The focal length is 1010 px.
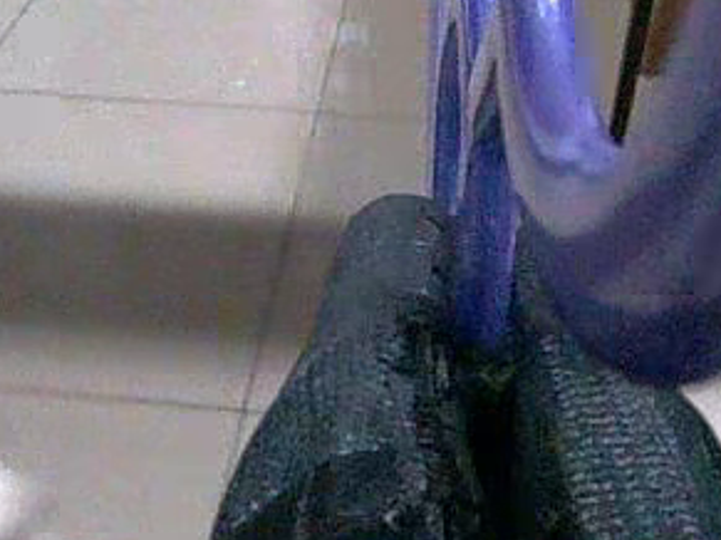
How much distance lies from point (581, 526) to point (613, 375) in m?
0.011

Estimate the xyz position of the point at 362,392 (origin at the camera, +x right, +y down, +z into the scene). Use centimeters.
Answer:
(0.0, 0.8, 6.7)

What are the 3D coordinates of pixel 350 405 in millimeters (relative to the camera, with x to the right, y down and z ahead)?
(-1, 9, 66)

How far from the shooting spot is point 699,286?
5.8 centimetres

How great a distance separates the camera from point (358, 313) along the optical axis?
0.243 ft

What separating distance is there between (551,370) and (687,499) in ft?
0.039

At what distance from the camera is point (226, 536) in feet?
0.211

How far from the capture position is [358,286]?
7.7 cm

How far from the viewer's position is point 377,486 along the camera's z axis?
62 millimetres

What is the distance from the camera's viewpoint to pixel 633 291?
60 millimetres

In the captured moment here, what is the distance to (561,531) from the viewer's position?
0.205ft

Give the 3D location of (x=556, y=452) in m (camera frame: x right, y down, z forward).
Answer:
(0.012, 0.011, 0.065)

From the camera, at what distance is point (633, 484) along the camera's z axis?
63 millimetres

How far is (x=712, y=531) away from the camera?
6.1 cm
